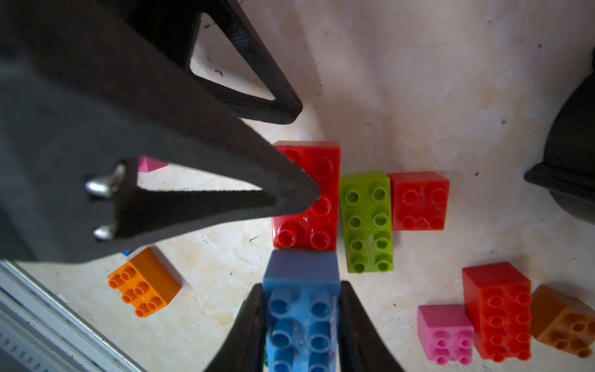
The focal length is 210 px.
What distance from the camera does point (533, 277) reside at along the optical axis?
0.497 feet

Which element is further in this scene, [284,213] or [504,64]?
[504,64]

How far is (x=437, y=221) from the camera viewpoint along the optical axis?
12.5 cm

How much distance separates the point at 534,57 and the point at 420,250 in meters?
0.12

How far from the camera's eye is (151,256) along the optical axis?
0.18m

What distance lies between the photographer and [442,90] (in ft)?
0.41

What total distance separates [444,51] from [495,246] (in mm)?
129

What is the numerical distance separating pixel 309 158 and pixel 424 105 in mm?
90

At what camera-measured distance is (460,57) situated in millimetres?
118

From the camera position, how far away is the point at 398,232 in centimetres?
15.3

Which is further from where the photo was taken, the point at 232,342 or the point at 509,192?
the point at 509,192

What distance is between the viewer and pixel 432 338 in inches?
6.02

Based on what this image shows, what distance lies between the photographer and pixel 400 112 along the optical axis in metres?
0.13

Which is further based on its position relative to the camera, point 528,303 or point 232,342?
point 528,303

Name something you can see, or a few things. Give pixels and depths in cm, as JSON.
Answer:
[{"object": "red brick", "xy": [309, 222], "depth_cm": 9.3}, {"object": "blue brick", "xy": [302, 309], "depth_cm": 7.9}]

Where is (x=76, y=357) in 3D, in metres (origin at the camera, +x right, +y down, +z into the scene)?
(-0.256, 0.187, 0.240)

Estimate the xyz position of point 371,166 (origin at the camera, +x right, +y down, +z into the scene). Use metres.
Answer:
(0.049, -0.011, 0.141)

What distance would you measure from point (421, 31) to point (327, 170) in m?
0.10
